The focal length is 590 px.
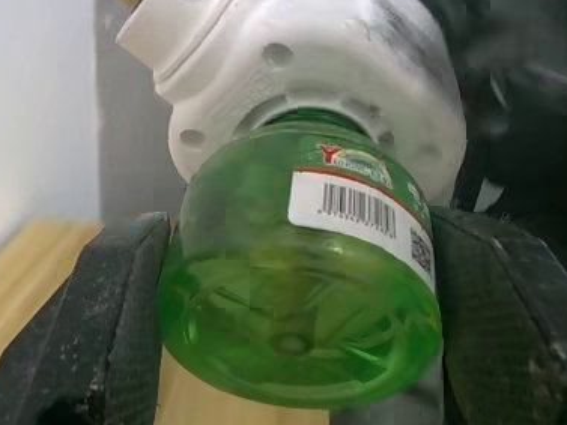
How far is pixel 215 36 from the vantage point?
0.354ft

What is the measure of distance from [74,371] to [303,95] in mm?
66

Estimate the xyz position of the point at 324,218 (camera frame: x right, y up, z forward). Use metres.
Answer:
(0.005, -0.001, 0.077)

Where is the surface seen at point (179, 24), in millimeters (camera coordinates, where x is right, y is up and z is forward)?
(-20, 36, 110)

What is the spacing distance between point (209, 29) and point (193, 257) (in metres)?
0.049

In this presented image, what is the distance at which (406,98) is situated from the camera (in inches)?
4.27

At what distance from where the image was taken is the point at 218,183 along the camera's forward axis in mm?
88

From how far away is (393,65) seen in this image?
10.6 centimetres

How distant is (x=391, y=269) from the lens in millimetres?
77

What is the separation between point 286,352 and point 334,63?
0.050 meters

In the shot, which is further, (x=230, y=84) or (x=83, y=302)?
(x=230, y=84)

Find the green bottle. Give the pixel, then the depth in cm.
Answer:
(298,280), 7.9 cm

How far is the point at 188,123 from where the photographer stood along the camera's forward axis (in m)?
0.113

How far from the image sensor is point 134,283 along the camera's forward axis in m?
0.074

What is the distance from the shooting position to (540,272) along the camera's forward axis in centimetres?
7.3
